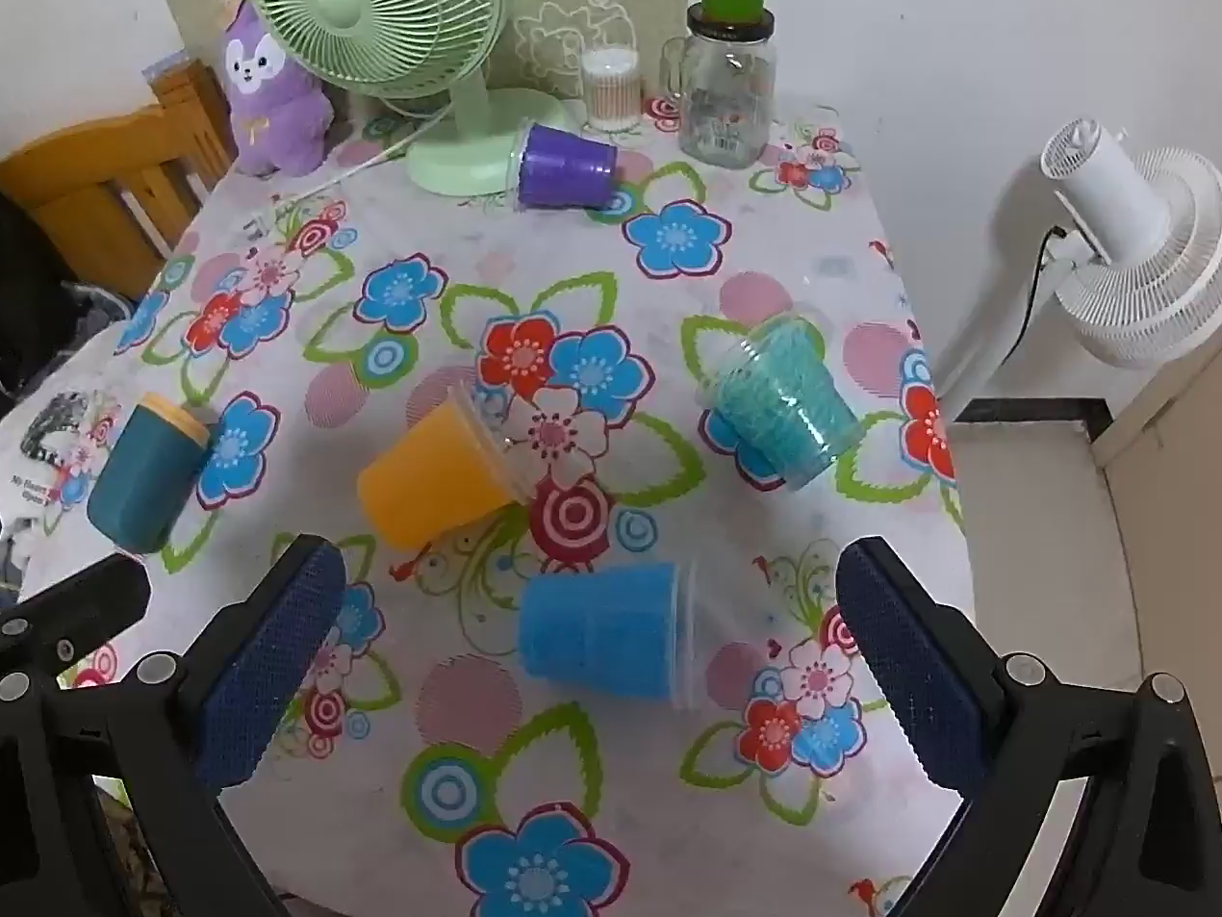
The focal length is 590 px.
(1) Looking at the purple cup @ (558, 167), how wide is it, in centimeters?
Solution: 8.3 cm
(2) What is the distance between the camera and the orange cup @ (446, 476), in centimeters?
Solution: 29.7 cm
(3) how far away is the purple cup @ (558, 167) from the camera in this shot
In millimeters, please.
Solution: 450 mm
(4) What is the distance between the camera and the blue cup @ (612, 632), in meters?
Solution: 0.238 m
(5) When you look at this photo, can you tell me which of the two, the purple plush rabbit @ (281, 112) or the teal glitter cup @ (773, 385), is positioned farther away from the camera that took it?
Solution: the purple plush rabbit
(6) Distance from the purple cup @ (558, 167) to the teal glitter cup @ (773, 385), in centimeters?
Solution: 25.3 cm
